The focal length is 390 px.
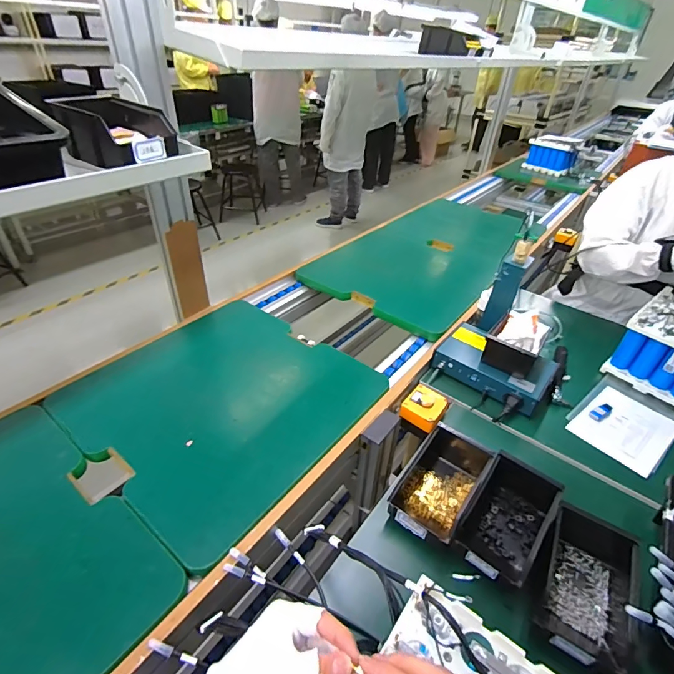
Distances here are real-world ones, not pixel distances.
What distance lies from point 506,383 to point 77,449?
2.656 feet

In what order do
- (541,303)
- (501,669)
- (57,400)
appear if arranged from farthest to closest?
(541,303) → (57,400) → (501,669)

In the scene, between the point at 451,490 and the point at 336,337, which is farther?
the point at 336,337

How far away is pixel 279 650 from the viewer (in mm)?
316

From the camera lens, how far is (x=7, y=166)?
0.450 metres

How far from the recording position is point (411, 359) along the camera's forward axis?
0.920m

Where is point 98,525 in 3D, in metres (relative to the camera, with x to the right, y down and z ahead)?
(-0.343, 0.271, 0.564)

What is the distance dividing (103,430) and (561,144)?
8.350ft

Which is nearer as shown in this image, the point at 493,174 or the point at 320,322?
the point at 493,174

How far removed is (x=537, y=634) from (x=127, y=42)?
3.514ft

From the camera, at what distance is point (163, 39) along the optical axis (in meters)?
0.691

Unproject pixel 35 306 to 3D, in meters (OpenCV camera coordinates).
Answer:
(-1.719, -0.176, 2.235)

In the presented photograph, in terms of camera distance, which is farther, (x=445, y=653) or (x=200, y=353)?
(x=200, y=353)

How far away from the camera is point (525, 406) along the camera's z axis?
31.80 inches

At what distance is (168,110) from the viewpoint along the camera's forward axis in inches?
29.57

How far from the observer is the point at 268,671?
1.000ft

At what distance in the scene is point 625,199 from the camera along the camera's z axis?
998 mm

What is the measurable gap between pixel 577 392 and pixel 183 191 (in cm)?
97.8

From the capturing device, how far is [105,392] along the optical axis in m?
0.746

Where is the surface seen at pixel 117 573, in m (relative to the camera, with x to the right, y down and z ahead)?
(-0.294, 0.316, 0.524)

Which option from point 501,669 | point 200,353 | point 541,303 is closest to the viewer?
point 501,669

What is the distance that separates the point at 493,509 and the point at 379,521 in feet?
0.616

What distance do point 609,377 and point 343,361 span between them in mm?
636
